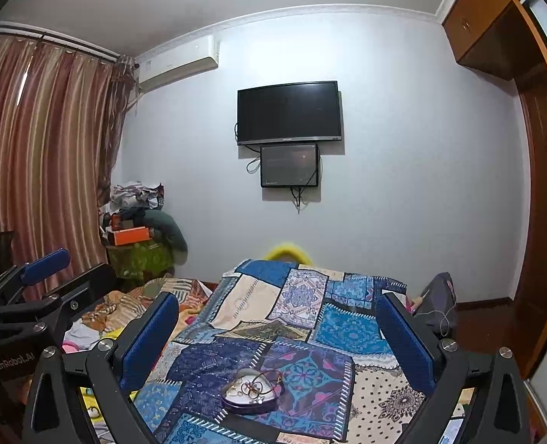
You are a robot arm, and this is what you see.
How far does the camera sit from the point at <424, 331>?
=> 7.7 centimeters
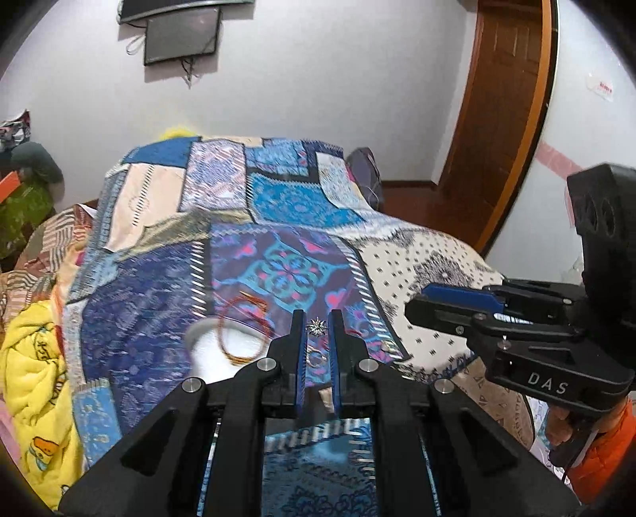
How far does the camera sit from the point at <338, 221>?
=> 55.9 centimeters
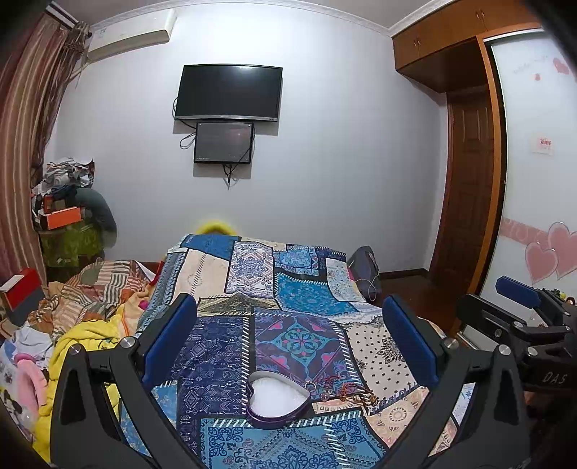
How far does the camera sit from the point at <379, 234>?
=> 188.9 centimeters
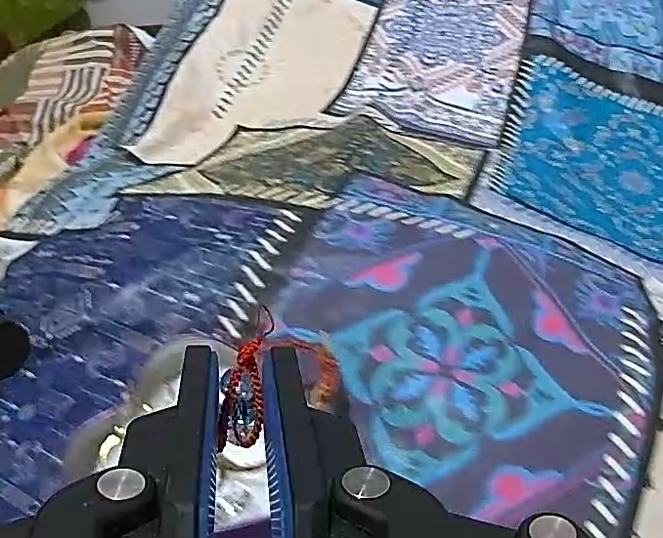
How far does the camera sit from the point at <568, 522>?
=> 7.5 centimeters
